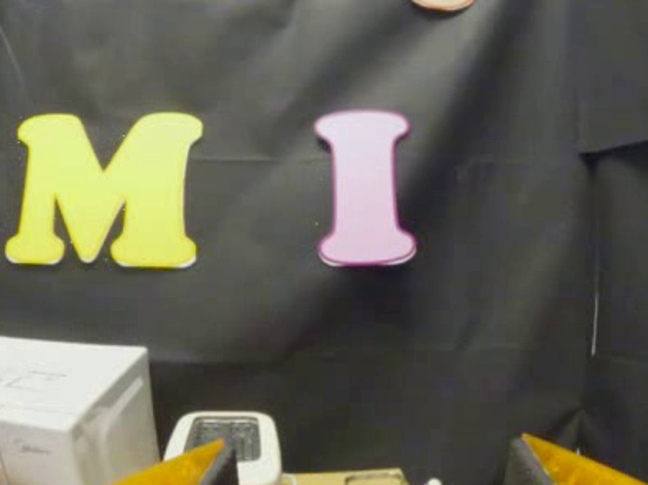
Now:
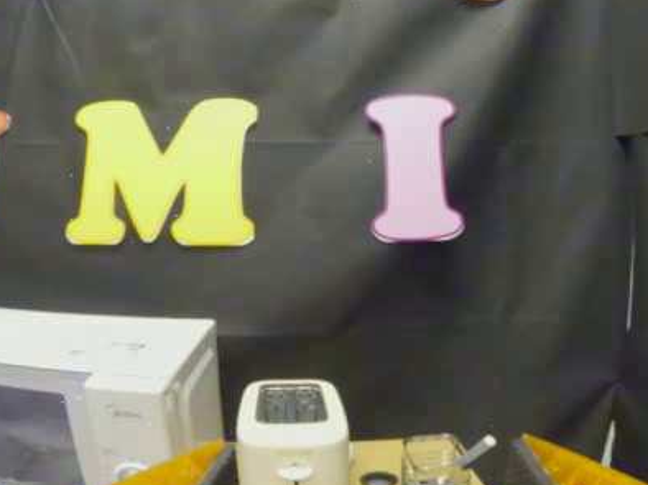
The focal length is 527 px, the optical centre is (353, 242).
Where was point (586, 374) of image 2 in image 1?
[548, 402]
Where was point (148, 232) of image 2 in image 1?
[87, 252]
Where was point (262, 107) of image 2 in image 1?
[208, 122]
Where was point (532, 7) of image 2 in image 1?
[494, 18]
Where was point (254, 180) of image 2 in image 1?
[197, 198]
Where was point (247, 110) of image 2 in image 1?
[192, 125]
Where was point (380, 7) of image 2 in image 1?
[335, 18]
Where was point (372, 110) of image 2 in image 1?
[321, 127]
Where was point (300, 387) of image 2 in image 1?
[236, 419]
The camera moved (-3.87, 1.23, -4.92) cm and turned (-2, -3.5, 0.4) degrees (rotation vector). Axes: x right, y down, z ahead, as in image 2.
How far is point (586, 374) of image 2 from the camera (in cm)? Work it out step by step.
Match in image 1: (548, 402)
Lens distortion: too large to triangulate
Depth by eye ~ 95.7 cm
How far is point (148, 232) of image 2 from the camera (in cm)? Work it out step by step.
Match in image 1: (87, 252)
Lens distortion: too large to triangulate
Depth by eye ~ 91.1 cm
